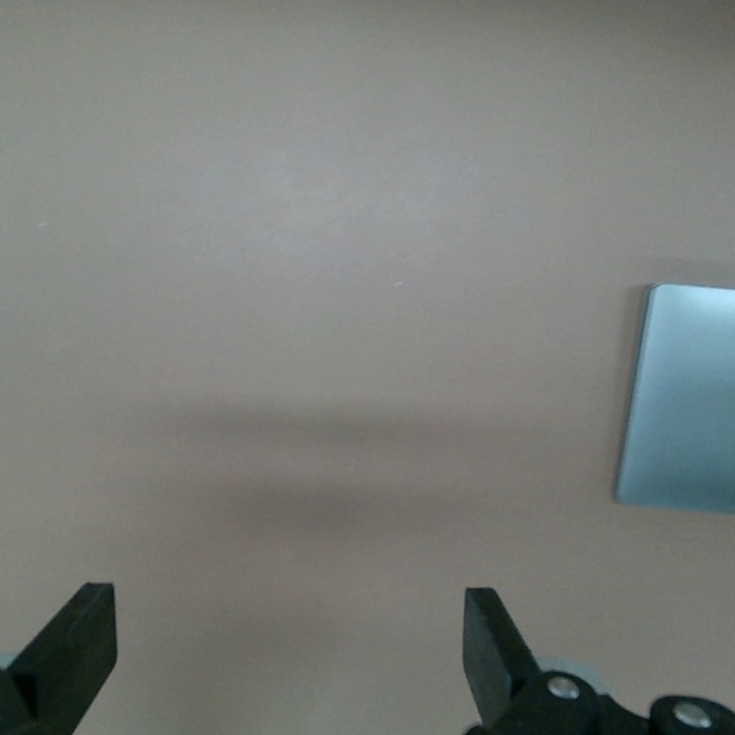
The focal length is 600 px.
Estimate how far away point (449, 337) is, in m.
0.55
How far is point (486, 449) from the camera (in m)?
0.56
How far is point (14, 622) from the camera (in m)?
0.59
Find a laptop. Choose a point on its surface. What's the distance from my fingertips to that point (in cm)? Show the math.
Where the fingertips would meet: at (292, 598), depth ≈ 16.4 cm
Laptop: at (720, 421), depth ≈ 54.9 cm
Ahead = object depth − fingertip depth = 54.9 − 16.4 = 38.5 cm
Right of the fingertips ≈ 37.5 cm
Down from the fingertips ≈ -1.8 cm
Straight-line distance = √(ahead² + right² + down²) = √(38.5² + 37.5² + (-1.8)²) = 53.8 cm
